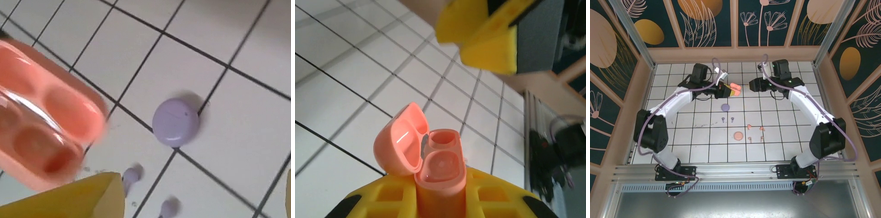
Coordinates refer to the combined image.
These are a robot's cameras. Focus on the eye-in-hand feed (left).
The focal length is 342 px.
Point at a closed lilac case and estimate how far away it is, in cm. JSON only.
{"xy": [176, 120], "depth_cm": 33.8}
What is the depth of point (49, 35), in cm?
50.1
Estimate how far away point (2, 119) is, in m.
0.139
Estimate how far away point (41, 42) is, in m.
0.503
